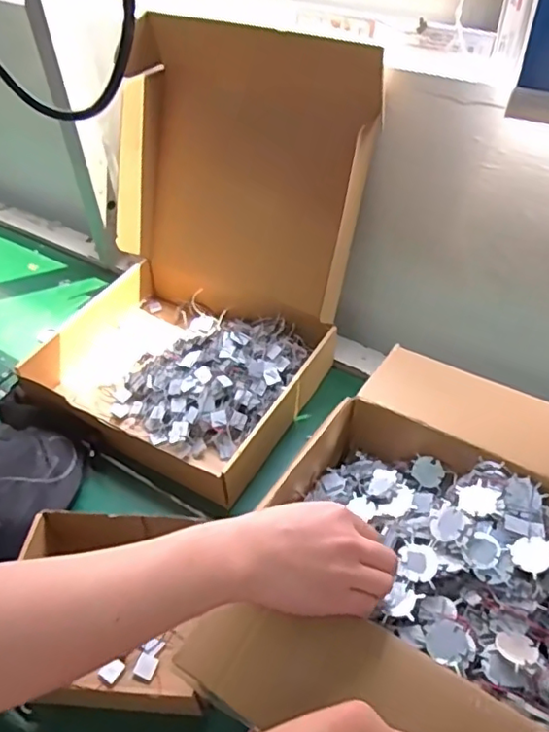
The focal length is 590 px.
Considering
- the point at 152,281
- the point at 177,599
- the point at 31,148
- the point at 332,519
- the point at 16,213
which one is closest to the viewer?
the point at 177,599

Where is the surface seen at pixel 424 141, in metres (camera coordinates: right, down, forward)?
(0.183, -0.275, 0.728)

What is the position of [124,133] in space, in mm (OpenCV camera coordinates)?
(-217, -337, 858)

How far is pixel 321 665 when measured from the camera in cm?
45.9

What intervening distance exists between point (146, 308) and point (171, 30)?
0.420 meters

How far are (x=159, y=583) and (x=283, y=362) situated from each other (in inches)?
19.53

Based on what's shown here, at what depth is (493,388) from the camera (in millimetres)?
709

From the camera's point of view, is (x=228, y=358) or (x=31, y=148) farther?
(x=31, y=148)

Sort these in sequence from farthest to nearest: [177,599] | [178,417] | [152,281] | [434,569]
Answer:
[152,281] > [178,417] > [434,569] > [177,599]

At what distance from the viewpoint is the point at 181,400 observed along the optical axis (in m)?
0.819

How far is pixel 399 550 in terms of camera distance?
0.541 m

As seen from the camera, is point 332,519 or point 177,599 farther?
point 332,519

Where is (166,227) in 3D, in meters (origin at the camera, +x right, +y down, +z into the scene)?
(-0.180, -0.231, 0.989)

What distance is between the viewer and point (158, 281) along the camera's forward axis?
1.021 m

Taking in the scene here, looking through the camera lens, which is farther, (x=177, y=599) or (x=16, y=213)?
(x=16, y=213)

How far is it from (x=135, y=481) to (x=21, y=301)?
47.9 cm

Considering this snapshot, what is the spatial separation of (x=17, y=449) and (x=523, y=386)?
0.689 meters

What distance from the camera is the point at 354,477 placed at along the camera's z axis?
2.121 feet

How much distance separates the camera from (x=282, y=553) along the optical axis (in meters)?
0.426

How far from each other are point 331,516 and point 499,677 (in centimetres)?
19.0

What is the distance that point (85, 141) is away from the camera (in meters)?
0.946

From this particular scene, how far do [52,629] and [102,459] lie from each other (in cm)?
45.3

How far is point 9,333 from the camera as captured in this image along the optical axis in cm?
102.2
